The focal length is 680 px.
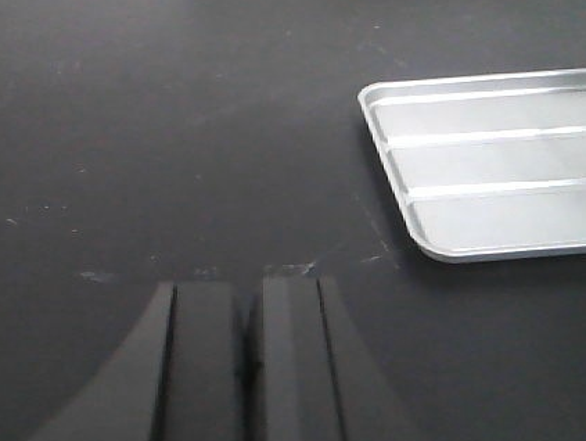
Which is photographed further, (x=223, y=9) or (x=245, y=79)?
(x=223, y=9)

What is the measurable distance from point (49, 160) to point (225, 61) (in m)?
0.144

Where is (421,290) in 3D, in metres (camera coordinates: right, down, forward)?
(0.054, 0.029, 0.299)

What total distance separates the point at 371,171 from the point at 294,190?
0.043m

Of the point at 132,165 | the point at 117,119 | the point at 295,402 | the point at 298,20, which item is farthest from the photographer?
the point at 298,20

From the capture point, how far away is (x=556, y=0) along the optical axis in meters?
0.520

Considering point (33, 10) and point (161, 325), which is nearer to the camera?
point (161, 325)

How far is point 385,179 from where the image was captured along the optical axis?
0.356 metres

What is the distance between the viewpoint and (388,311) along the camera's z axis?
29.1cm

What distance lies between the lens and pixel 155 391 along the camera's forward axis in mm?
85

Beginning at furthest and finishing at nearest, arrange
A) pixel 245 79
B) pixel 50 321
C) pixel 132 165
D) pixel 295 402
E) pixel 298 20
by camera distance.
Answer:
pixel 298 20 > pixel 245 79 > pixel 132 165 > pixel 50 321 > pixel 295 402

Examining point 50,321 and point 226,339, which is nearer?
point 226,339

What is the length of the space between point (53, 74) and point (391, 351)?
0.299 metres

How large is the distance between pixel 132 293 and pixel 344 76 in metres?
0.214

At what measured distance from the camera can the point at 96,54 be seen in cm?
46.4

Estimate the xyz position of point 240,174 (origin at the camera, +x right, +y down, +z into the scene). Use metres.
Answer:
(-0.028, -0.024, 0.361)

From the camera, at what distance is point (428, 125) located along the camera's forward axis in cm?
38.8

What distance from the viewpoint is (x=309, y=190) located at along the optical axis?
0.349 meters

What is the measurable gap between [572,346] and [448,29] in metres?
0.276

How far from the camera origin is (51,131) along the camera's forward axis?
1.285ft

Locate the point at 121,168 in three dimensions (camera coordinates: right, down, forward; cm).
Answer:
(-9.3, -2.8, 36.4)

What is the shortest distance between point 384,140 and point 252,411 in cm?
30.3

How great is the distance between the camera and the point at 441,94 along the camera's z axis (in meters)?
0.411
